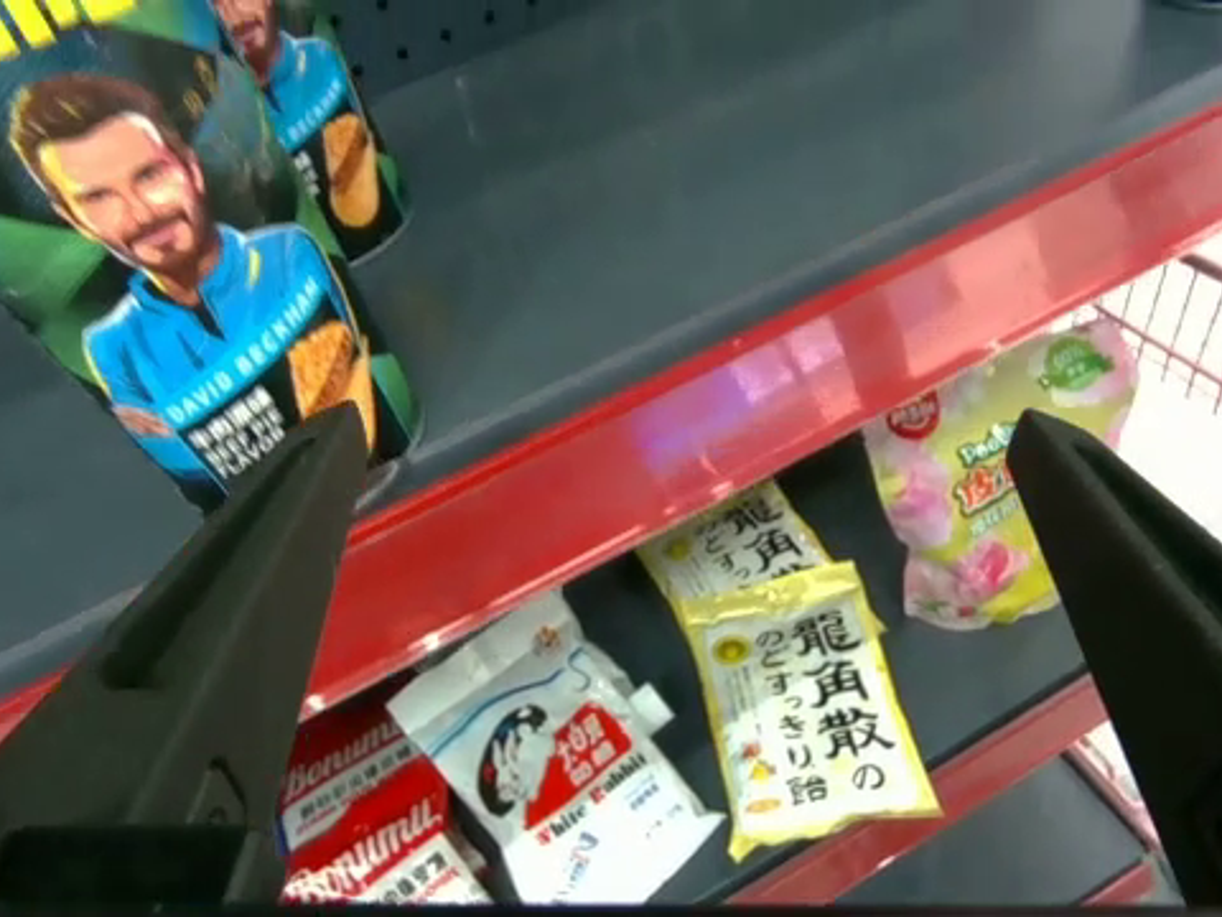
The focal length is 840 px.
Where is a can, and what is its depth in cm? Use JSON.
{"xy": [57, 118], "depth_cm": 14.3}
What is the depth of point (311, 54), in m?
0.268
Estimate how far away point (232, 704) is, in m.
0.086
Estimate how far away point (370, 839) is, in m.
0.548
